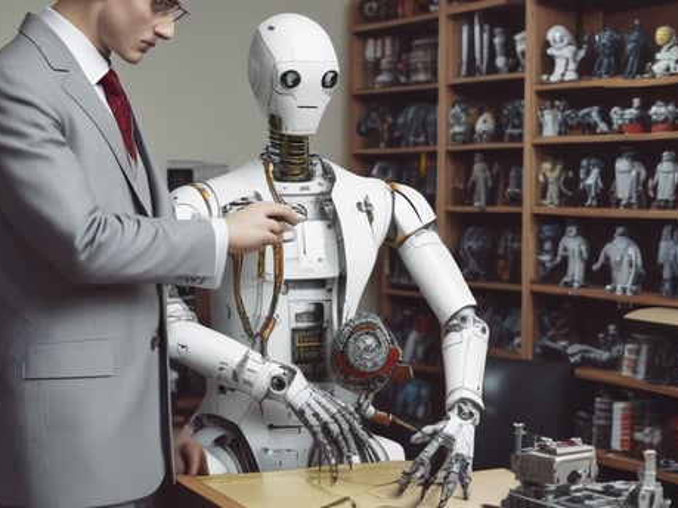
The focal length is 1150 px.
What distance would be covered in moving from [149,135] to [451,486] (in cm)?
317

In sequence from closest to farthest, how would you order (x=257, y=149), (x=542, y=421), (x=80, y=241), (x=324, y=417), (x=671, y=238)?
(x=80, y=241), (x=324, y=417), (x=542, y=421), (x=671, y=238), (x=257, y=149)

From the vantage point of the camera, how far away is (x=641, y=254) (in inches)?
182

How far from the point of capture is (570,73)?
4.50 m

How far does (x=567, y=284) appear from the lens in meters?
4.53

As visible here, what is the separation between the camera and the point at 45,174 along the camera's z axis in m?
1.53

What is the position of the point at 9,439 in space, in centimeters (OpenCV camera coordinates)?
(-48, 27, 166)

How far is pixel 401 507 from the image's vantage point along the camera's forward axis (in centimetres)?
213

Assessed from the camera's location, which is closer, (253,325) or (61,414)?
(61,414)

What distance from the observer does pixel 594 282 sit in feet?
15.5

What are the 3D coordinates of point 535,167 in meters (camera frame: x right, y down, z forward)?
(0.80, -0.35, 4.67)

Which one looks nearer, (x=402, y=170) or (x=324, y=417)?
(x=324, y=417)

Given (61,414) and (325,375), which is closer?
(61,414)

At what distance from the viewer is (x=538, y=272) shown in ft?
15.5

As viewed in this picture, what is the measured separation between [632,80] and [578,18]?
612mm

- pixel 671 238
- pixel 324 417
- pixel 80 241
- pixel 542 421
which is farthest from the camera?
pixel 671 238

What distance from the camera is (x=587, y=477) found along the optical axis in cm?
198

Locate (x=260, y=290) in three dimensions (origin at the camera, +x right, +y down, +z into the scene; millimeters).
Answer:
(-179, 83, 2630)

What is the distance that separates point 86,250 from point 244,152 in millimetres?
3758

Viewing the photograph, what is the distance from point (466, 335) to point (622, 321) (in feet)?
7.34

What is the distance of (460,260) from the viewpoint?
506 centimetres

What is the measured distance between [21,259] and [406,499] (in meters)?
0.92

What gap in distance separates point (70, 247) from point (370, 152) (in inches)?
155
